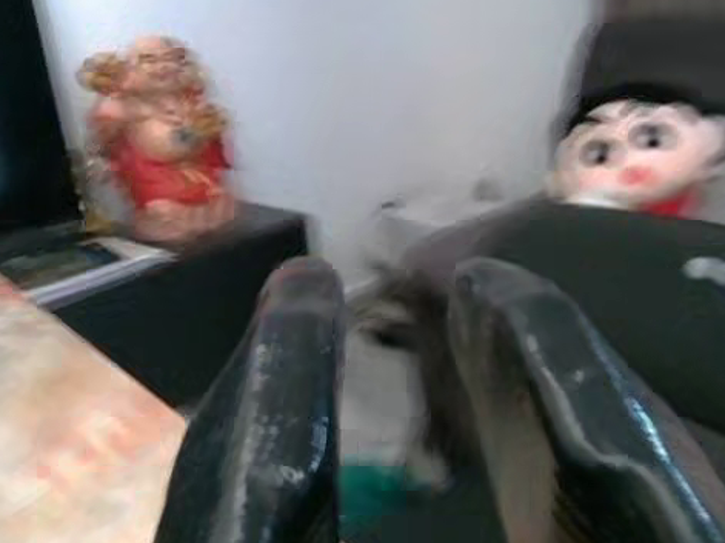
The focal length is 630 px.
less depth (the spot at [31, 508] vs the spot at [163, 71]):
The spot at [31, 508]
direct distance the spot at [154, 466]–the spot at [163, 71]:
1.258m
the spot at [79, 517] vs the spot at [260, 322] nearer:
The spot at [260, 322]
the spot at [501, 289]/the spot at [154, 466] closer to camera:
The spot at [501, 289]
